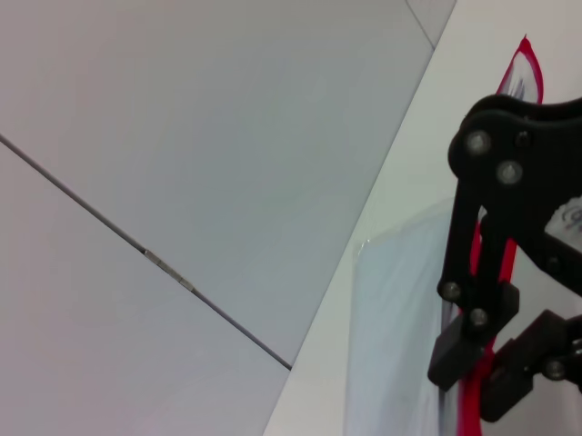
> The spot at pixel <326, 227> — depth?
Around 18.9 inches.
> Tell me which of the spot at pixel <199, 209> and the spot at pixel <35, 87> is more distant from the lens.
The spot at pixel <199, 209>.
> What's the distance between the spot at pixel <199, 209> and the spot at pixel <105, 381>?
Around 5.0 inches.
